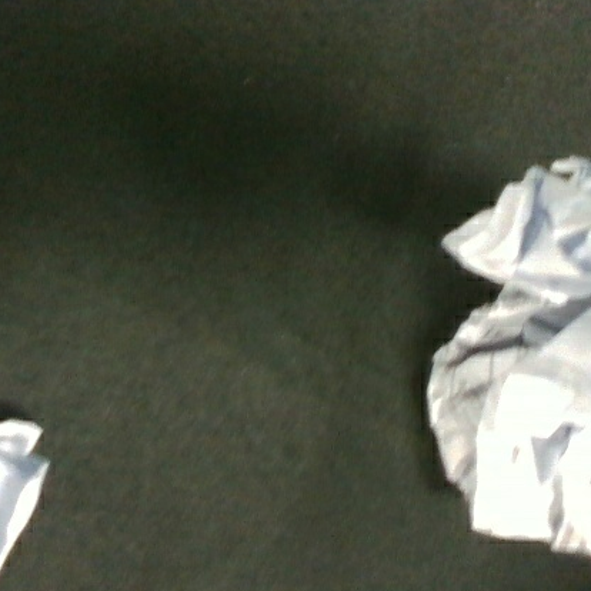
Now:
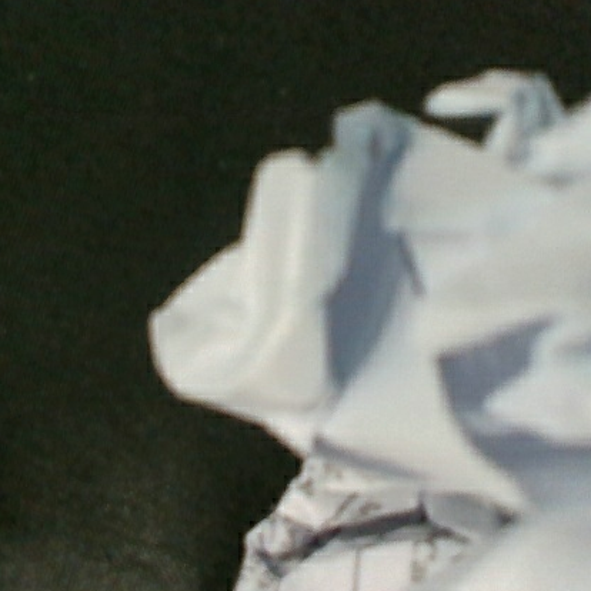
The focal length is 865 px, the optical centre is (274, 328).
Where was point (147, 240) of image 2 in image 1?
[384, 214]
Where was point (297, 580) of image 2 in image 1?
[462, 368]
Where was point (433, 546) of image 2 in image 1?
[526, 349]
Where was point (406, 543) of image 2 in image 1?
[514, 349]
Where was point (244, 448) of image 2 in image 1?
[430, 315]
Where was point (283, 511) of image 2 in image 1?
[458, 336]
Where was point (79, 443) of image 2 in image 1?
[349, 311]
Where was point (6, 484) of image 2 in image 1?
[314, 330]
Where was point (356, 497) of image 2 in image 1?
[494, 327]
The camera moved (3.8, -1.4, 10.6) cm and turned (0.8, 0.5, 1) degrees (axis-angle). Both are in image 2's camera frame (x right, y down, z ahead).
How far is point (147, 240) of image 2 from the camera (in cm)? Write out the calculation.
Same point in image 1: (384, 214)
Lens distortion: small
Without the rotation = (384, 214) rotated by (-0.8, -0.5, -1) degrees = (374, 225)
Parallax in x = 374 - 147 = 227 px
Pixels from centre = 374 - 274 = 100 px
Depth = (focal length · move right - pixels from centre · move ahead) / parallax = (865 · 3.8 - 100 · 10.6) / 227 = (3287 - 1060) / 227 = 2227 / 227 = 9.8 cm
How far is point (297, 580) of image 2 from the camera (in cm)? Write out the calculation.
Same point in image 1: (462, 368)
Lens distortion: small
Without the rotation = (462, 368) rotated by (-0.8, -0.5, -1) degrees = (455, 377)
Parallax in y = 377 - 580 = -203 px
Pixels from centre = 377 - 328 = 49 px
Depth = (focal length · move down - pixels from centre · move ahead) / parallax = (865 · (-1.4) - 49 · 10.6) / (-203) = (-1211 - 519.4) / (-203) = -1730.4 / (-203) = 8.5 cm
